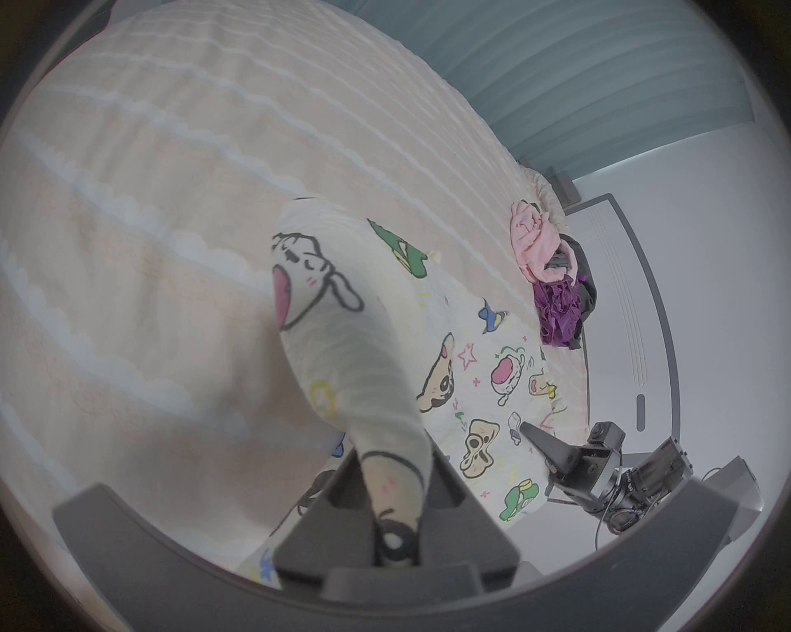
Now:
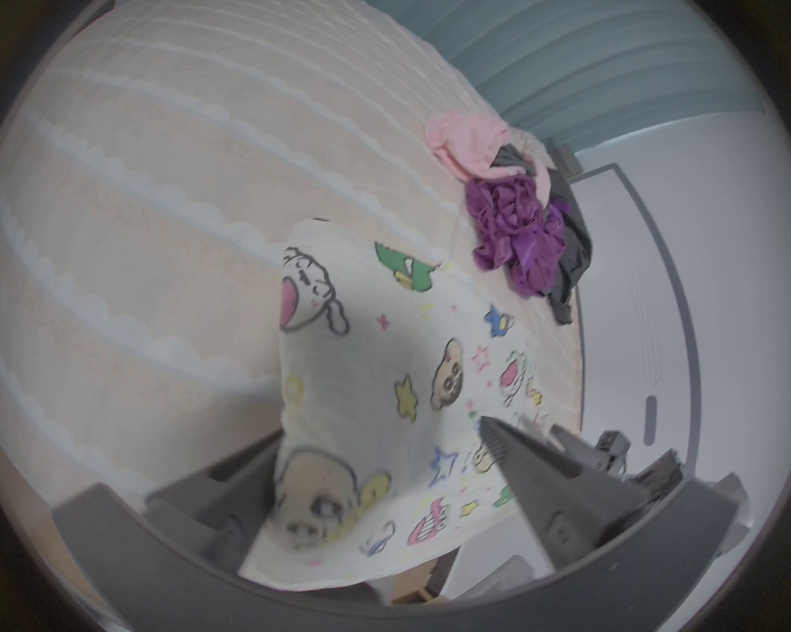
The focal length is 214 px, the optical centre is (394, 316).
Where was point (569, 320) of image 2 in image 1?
[578, 346]
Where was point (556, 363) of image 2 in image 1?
[571, 379]
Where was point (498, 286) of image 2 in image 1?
[548, 348]
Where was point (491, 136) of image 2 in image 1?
[550, 249]
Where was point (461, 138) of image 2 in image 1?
[535, 255]
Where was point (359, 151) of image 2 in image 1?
[507, 298]
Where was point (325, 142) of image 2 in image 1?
[499, 302]
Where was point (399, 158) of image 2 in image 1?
[515, 290]
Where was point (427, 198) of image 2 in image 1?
[525, 313]
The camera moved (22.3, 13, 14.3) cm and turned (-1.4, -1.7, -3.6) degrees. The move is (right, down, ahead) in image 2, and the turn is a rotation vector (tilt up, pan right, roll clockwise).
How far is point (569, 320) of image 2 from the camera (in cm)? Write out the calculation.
In image 1: (578, 346)
Lens distortion: too large to triangulate
Estimated depth ≈ 46.9 cm
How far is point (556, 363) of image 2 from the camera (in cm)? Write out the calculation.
In image 1: (571, 379)
Lens distortion: too large to triangulate
Estimated depth ≈ 44.3 cm
